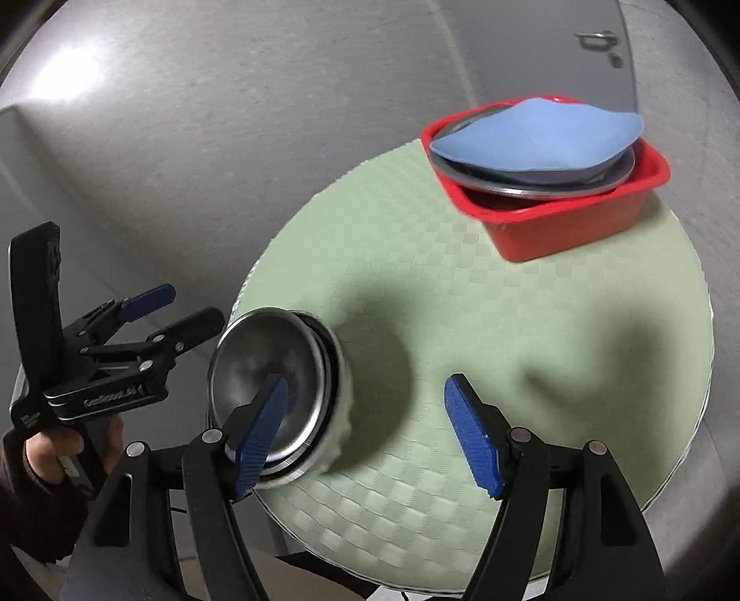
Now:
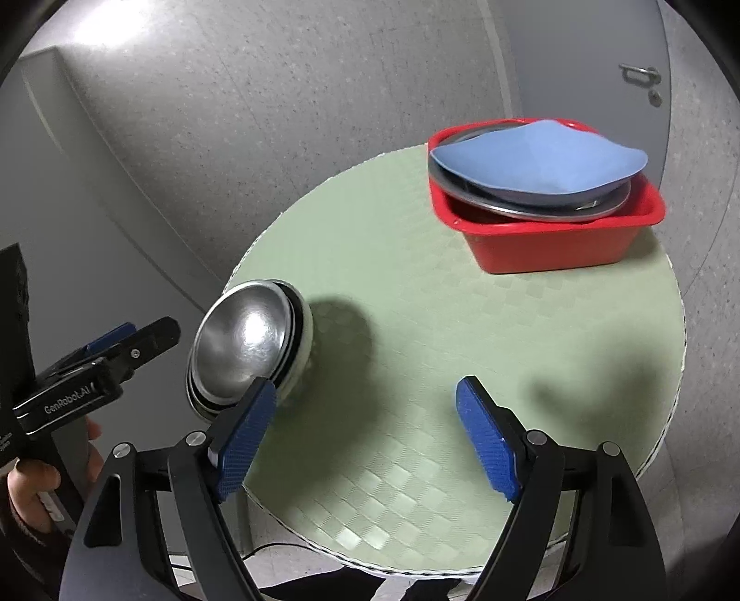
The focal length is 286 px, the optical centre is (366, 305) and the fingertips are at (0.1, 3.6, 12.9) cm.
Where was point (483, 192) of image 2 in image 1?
[502, 178]
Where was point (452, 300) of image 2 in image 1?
[484, 297]
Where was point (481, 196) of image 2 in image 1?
[502, 182]
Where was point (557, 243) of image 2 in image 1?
[579, 219]
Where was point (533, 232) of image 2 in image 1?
[561, 211]
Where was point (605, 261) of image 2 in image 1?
[621, 229]
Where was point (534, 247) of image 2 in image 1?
[559, 227]
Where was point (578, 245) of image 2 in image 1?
[597, 217]
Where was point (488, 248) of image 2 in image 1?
[513, 235]
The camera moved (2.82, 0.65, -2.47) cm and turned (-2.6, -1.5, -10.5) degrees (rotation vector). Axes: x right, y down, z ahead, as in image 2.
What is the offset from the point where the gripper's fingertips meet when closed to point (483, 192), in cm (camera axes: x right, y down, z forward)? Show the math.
In image 1: (502, 178)
Lens distortion: too large to triangulate
Estimated depth ~ 19.1 cm
Right of the camera ~ 8.8 cm
Down from the camera ~ -8.5 cm
From the fingertips = (right, down, depth) - fingertips = (8.8, -8.5, 19.1) - (0.1, 3.6, 12.9) = (8.7, -12.1, 6.2) cm
If I closed now, would that point be between the fingertips? no
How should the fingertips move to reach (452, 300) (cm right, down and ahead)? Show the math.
In image 1: (484, 297)
Lens distortion: too large to triangulate
Estimated depth ~ 24.5 cm
Right of the camera ~ 7.6 cm
Down from the camera ~ -0.5 cm
From the fingertips = (right, down, depth) - fingertips = (7.6, -0.5, 24.5) - (0.1, 3.6, 12.9) = (7.5, -4.1, 11.6) cm
If I closed now, would that point be between the fingertips? no
